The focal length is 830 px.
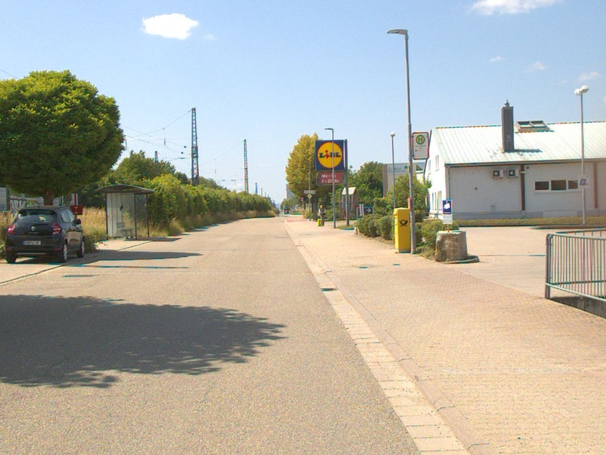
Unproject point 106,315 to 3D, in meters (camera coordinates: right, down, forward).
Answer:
(-2.76, 1.18, 11.65)

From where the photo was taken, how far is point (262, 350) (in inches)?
351

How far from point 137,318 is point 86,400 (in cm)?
476

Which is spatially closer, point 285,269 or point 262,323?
point 262,323

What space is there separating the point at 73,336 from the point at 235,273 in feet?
30.7

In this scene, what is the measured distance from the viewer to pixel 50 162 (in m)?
26.5

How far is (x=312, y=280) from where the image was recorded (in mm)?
17329

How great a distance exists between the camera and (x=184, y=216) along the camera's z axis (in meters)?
61.5

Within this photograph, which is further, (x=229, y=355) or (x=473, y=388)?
(x=229, y=355)

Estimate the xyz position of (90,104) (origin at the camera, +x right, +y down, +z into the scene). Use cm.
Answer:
(-711, -390, 2759)

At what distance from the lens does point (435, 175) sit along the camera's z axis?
67946 millimetres

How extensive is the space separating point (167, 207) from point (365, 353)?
42.6 meters

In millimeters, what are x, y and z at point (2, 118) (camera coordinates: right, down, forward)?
(-9484, -3258, 25901)

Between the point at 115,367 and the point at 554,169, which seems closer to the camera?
the point at 115,367

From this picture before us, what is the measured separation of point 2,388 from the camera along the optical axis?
712 cm

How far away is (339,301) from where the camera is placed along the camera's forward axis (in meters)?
13.6

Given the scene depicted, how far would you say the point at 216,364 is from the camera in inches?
322

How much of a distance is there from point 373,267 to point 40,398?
1378cm

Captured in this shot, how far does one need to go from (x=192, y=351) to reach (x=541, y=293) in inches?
261

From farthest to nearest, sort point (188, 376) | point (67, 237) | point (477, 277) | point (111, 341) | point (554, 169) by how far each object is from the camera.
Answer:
point (554, 169)
point (67, 237)
point (477, 277)
point (111, 341)
point (188, 376)

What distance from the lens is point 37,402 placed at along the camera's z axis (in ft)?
21.3

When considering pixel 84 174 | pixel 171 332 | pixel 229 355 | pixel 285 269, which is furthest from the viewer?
pixel 84 174

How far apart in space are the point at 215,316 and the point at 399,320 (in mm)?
2544
